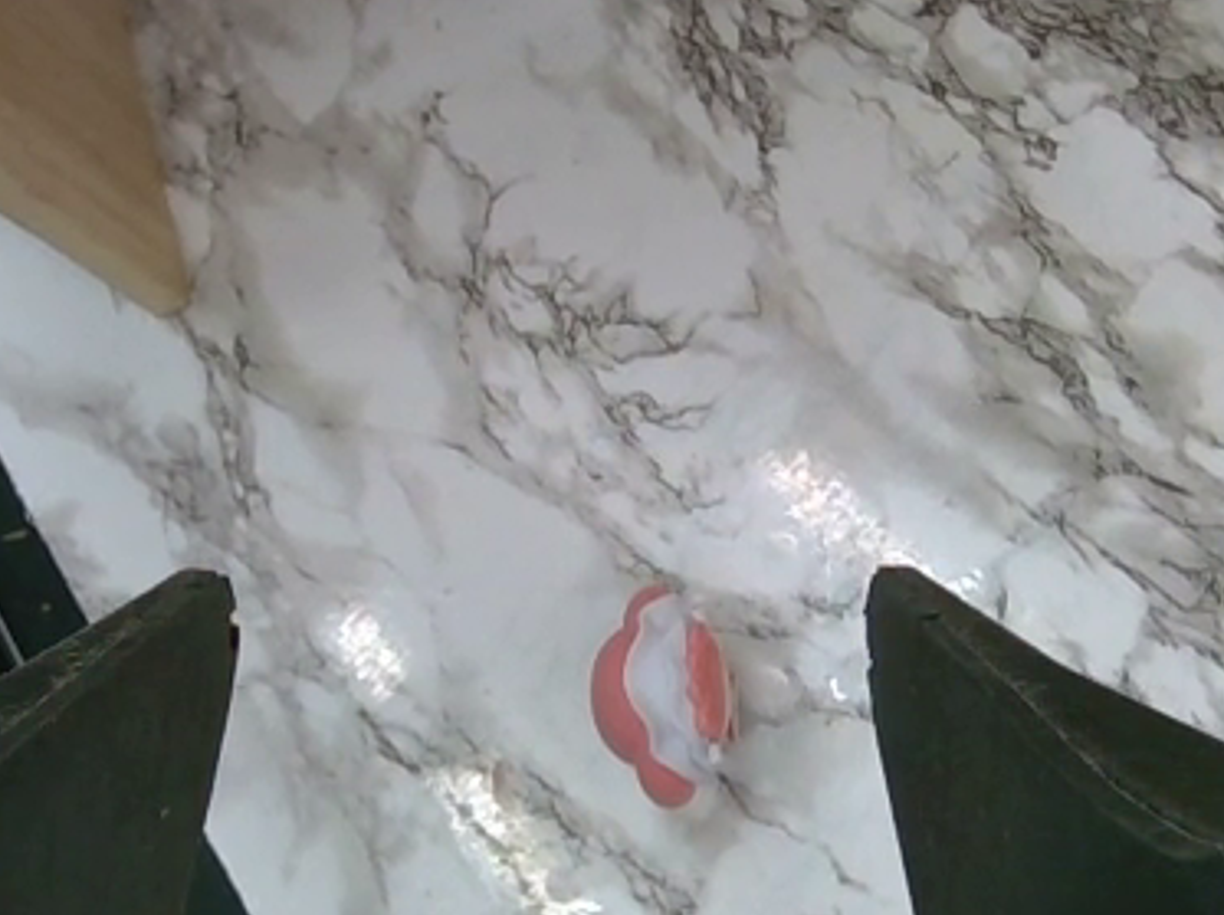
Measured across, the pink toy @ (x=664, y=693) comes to 4 cm.
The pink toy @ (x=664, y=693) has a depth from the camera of 34 cm.
